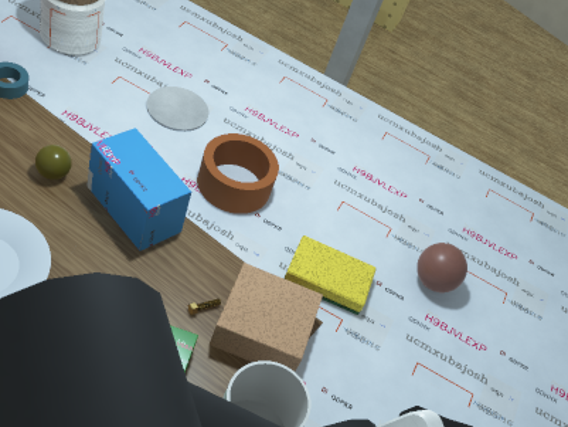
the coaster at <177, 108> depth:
109 cm
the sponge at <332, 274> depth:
94 cm
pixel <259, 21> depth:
260 cm
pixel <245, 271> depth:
88 cm
